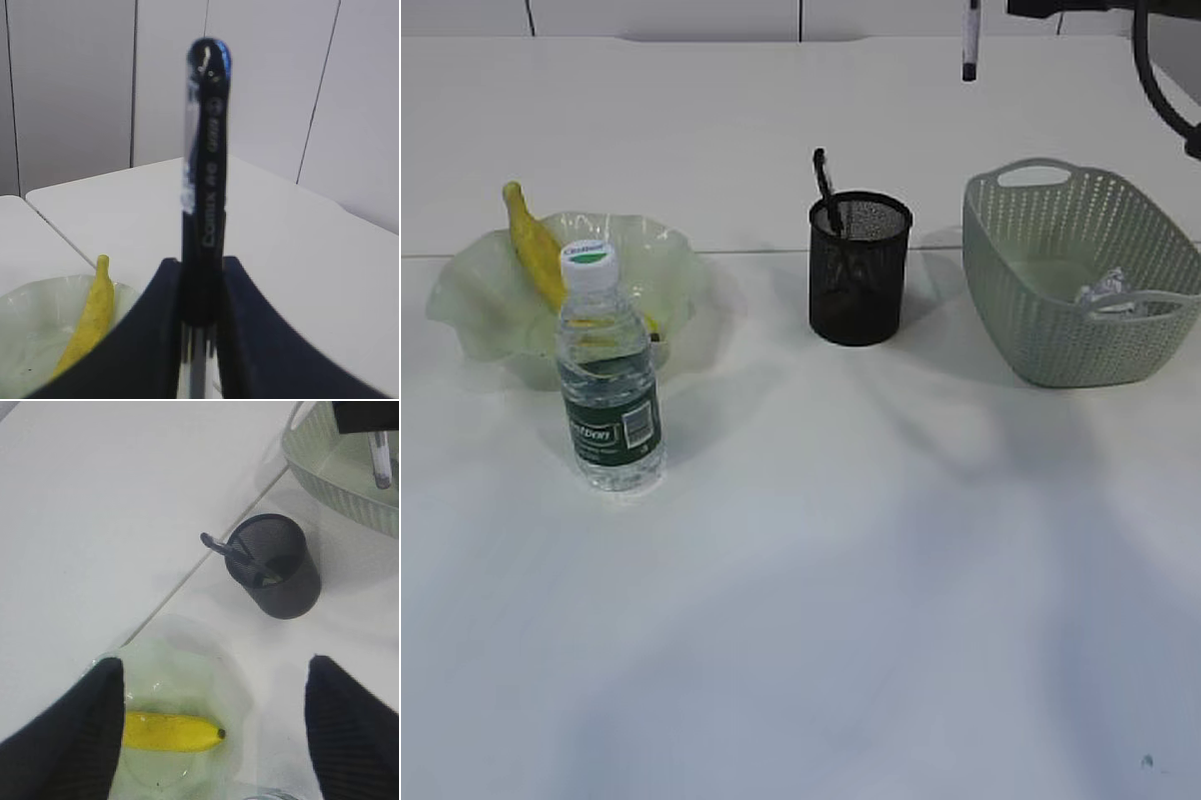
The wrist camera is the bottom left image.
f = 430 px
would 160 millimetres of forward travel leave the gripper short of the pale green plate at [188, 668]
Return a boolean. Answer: true
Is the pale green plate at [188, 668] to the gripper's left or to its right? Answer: left
